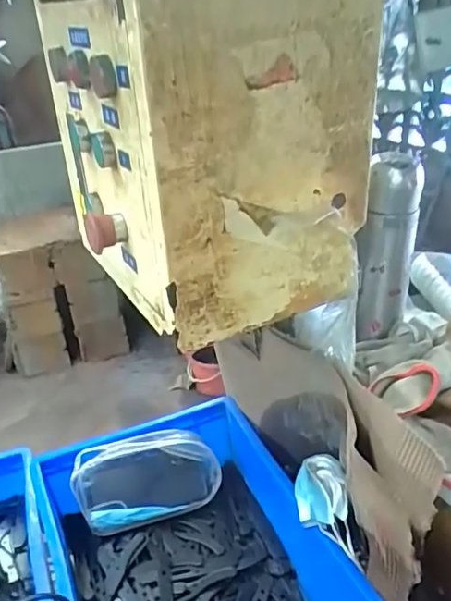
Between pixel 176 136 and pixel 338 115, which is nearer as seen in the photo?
pixel 176 136

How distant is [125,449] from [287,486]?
0.763 feet

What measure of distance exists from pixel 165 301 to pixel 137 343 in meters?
1.890

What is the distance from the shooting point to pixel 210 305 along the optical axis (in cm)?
46.1

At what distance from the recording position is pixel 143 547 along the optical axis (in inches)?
28.13

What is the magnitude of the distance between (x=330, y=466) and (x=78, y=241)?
1.641 meters

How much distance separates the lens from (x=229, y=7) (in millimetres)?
388

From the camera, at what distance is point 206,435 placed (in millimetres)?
834

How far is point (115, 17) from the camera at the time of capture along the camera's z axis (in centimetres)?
38.3

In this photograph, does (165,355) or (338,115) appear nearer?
(338,115)

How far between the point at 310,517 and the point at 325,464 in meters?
0.062

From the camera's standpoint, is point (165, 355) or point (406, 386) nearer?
point (406, 386)

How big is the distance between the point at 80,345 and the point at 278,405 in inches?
67.78

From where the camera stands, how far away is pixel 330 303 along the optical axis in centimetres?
54.0

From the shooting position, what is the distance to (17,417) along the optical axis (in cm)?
224.9

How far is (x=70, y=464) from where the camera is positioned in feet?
2.524

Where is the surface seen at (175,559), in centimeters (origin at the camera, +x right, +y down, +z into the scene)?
(-6.8, 34.7, 71.5)

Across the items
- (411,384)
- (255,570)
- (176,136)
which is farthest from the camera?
(255,570)

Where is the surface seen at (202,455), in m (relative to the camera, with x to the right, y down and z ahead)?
(-0.033, 0.223, 0.771)

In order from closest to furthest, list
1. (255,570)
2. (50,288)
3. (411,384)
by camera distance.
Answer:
(411,384)
(255,570)
(50,288)

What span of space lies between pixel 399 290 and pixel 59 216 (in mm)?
1879

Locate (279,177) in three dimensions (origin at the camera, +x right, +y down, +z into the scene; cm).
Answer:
(4.4, -10.0, 44.7)

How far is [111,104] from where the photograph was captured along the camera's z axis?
43.9 cm
